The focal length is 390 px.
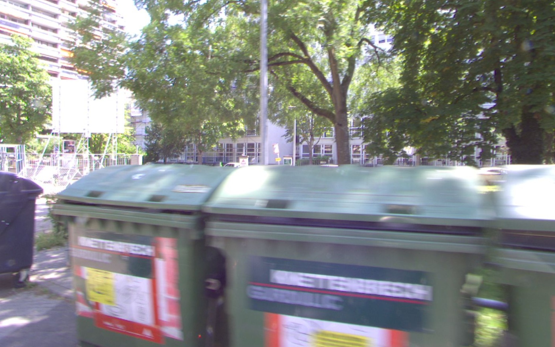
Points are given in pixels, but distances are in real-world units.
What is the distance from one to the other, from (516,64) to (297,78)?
24.0 ft

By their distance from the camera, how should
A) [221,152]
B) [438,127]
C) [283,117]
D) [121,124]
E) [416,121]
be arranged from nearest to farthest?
[438,127], [416,121], [283,117], [121,124], [221,152]

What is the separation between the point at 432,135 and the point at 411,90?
2589 millimetres

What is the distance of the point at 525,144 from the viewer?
1460cm

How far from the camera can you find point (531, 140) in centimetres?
1451

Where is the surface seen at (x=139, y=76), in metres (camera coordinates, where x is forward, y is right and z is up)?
(10.68, -3.81, 2.59)

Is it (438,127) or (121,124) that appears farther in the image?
(121,124)

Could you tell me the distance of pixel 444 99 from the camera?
15582 millimetres

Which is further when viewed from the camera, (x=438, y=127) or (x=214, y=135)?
(x=214, y=135)

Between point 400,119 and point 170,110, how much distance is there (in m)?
9.32

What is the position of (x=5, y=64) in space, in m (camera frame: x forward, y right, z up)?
(29.90, -21.03, 8.09)

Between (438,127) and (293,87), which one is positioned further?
(293,87)

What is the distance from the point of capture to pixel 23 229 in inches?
192

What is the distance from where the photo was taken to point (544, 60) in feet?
40.0

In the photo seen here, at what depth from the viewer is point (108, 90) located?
962 cm

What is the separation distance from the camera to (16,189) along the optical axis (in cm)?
473

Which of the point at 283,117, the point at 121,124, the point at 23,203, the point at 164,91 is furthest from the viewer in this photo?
the point at 121,124

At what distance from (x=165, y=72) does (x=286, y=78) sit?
6057 mm

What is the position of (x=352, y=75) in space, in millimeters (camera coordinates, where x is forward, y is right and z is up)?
(13028, 2536, 3185)

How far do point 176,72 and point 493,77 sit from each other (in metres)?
15.7

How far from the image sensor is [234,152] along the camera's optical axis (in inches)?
2227

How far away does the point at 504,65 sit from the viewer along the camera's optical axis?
48.8 feet

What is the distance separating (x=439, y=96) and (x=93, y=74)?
1574 centimetres
